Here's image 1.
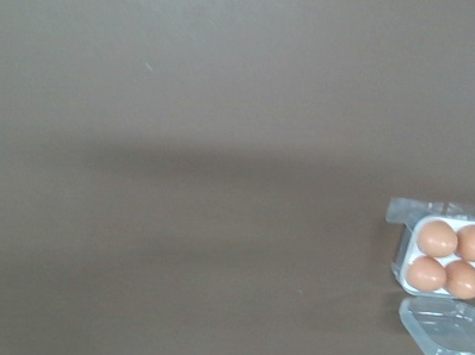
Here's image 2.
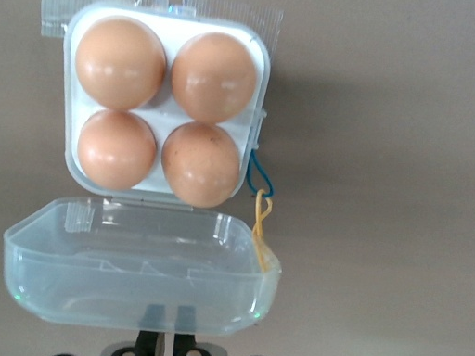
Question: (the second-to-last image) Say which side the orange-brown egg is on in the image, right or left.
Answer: right

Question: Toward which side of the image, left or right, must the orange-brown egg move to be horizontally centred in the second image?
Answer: right

